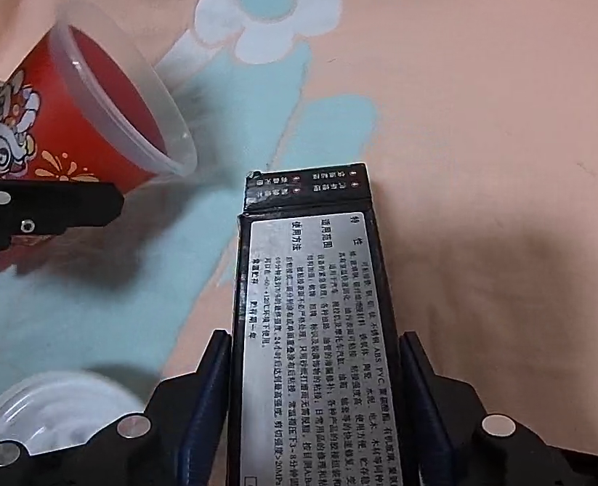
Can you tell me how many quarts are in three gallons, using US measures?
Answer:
12 quarts
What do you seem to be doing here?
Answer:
Gripping a small printed box
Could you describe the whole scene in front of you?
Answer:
My gripper's dark fingers are around a black box with a silver panel of Chinese text. A red cup with a translucent rim lies tipped over at the upper left, and a round whitish item is partly visible at the lower left. Everything is on a peach fabric with pale blue and white flower shapes.
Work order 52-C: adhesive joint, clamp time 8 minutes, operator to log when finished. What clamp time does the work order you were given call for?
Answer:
8 minutes
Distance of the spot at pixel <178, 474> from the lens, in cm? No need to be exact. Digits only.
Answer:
7
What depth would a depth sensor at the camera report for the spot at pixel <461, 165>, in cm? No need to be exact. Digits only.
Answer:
19
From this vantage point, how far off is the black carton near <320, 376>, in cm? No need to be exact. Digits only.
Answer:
10
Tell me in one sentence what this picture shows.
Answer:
A black box with Chinese text sits between gripper fingers above a peach patterned fabric, with a tipped red cup nearby.
